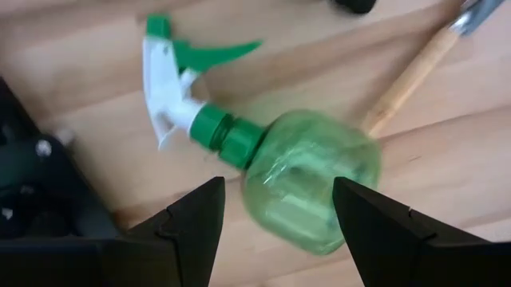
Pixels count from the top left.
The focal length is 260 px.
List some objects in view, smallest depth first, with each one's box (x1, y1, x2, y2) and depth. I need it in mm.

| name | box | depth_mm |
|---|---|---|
| green spray bottle | [144, 15, 380, 255] | 152 |
| wooden handle tool | [361, 26, 461, 137] | 190 |

